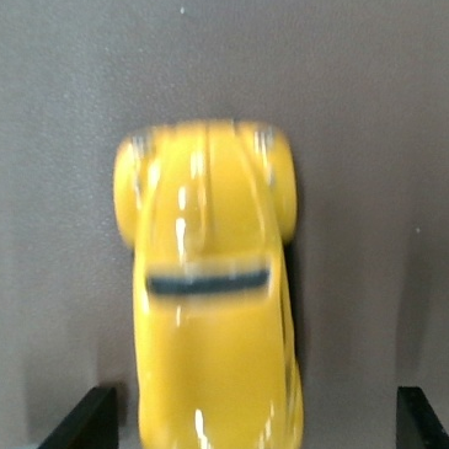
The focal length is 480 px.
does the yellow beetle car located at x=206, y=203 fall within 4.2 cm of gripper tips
Nope.
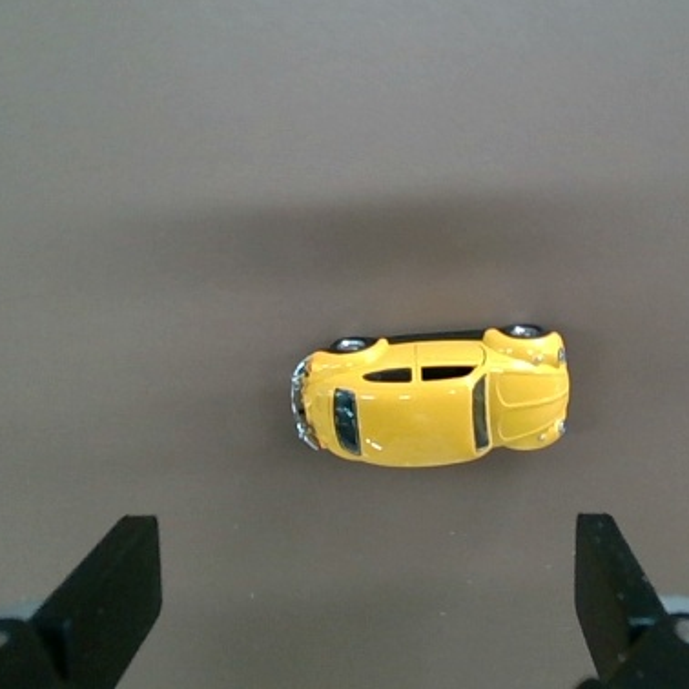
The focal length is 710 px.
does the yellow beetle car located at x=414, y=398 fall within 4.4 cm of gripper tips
Nope.
